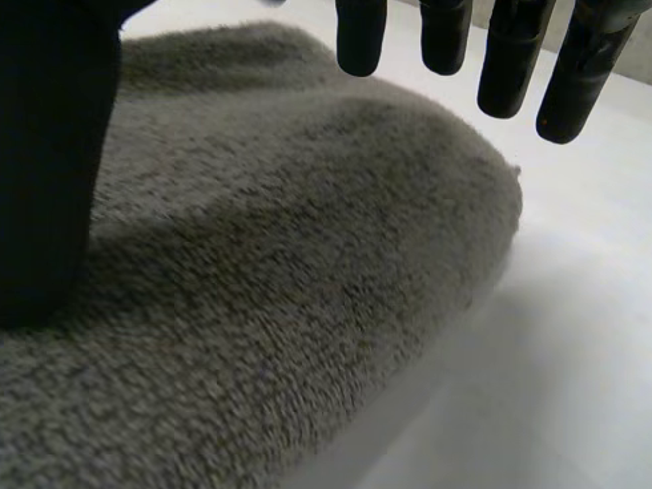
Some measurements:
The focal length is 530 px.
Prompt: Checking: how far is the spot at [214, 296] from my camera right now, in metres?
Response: I'd estimate 0.110 metres.

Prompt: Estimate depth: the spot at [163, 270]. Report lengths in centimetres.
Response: The camera is 10.9 centimetres from the spot at [163, 270].

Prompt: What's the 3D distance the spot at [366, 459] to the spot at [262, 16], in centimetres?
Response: Just about 50.9 centimetres.

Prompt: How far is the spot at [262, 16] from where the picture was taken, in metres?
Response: Estimated at 0.546 metres.

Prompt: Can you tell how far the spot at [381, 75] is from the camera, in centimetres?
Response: Estimated at 42.8 centimetres.

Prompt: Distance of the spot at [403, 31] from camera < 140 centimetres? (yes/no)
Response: yes

